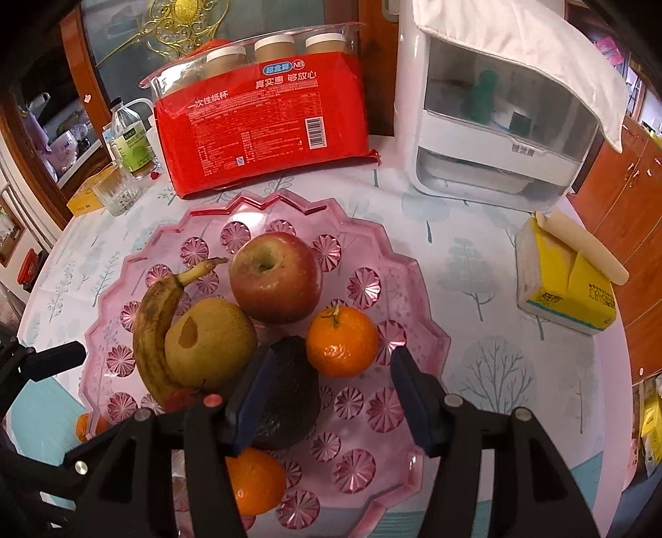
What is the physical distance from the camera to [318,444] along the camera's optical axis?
0.469 ft

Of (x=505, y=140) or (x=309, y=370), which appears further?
(x=505, y=140)

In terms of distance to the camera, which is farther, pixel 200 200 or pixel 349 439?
pixel 200 200

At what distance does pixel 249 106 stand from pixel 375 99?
0.211 meters

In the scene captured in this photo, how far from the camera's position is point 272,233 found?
16.8cm

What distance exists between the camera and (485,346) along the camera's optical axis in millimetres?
190

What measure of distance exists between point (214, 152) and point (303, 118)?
11.9cm

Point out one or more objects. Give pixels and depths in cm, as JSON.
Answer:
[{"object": "mandarin", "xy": [341, 341], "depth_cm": 13.9}, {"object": "avocado", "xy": [289, 397], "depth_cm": 13.1}]

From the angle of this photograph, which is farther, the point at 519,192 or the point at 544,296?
the point at 519,192

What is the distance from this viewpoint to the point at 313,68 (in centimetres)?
21.9

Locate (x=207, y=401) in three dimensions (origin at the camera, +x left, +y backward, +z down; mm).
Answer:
(44, -74, 41)

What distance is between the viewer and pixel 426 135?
209mm

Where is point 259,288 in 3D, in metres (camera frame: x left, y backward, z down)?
(0.045, -0.153, 0.002)

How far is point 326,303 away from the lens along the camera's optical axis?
197 millimetres

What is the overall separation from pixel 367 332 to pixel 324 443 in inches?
3.16

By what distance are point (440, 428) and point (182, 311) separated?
0.201m

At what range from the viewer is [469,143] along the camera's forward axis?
197 millimetres

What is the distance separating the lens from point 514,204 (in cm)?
26.9
